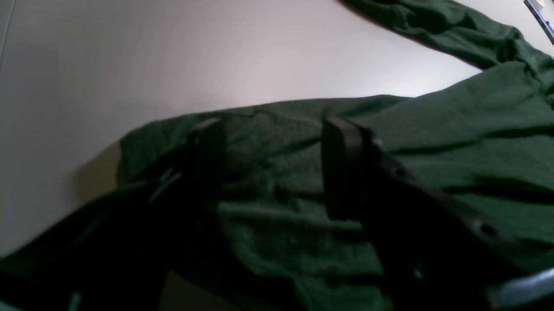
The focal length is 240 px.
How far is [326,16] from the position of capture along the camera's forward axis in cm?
23.0

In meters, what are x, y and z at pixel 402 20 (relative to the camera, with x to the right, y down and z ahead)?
(0.131, -0.149, 0.252)

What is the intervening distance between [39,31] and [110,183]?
0.120 metres

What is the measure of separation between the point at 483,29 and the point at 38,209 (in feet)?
1.469

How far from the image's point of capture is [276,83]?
0.600 ft

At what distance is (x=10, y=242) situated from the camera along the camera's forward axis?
0.356ft

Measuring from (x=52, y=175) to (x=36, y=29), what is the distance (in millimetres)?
107

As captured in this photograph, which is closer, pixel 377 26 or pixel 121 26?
pixel 121 26

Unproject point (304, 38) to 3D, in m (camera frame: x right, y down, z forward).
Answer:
(0.022, -0.108, 0.210)

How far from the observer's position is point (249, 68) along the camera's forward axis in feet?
0.598

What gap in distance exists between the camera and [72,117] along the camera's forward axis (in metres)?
0.137

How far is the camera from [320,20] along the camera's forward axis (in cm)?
22.4

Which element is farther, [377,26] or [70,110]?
[377,26]

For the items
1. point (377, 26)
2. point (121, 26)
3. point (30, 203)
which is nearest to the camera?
point (30, 203)

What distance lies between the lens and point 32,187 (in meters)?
0.119

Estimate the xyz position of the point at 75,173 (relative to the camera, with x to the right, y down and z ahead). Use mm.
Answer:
(-111, 8, 127)

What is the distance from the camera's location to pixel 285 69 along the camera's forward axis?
19.0 centimetres

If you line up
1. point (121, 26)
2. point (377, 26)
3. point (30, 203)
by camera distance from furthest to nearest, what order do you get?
point (377, 26) > point (121, 26) > point (30, 203)

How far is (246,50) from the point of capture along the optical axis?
0.618ft

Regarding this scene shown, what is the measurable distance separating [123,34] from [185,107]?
2.90 inches

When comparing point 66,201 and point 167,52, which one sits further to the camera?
point 167,52

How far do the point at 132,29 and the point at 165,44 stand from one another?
0.083 feet

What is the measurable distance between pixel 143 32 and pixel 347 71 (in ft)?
0.541
